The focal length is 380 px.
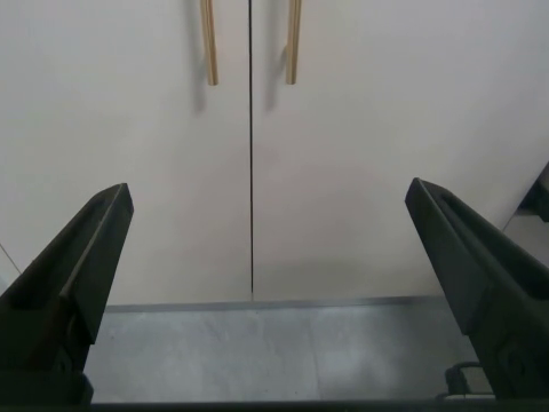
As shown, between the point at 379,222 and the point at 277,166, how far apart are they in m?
0.171

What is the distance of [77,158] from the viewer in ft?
1.339

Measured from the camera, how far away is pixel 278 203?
0.474 m

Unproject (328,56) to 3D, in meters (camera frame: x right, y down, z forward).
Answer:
(0.049, -0.138, 0.353)

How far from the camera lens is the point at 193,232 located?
0.501m

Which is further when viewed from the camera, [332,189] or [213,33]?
[332,189]

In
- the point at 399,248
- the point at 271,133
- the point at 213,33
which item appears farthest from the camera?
the point at 399,248

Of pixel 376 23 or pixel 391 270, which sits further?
pixel 391 270

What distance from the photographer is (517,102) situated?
1.333 feet

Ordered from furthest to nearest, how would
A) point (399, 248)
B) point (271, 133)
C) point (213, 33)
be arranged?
point (399, 248) → point (271, 133) → point (213, 33)

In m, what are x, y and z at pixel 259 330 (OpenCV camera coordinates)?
(-0.030, 0.232, 0.699)

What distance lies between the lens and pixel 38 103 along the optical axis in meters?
0.361

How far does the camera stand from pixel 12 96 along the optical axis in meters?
0.355

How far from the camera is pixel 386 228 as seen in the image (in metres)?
0.524

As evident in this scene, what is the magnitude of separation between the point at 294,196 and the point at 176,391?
1.346 feet

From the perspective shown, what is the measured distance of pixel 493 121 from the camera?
420mm

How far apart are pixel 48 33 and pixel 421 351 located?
2.405ft

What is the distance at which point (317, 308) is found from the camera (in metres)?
0.741

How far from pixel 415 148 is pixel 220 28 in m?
0.248

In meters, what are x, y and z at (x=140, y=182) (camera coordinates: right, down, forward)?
(-0.160, -0.028, 0.436)

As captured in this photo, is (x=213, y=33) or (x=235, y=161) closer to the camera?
(x=213, y=33)

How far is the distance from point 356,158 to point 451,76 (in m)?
0.121

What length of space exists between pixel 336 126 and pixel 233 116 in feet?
0.359
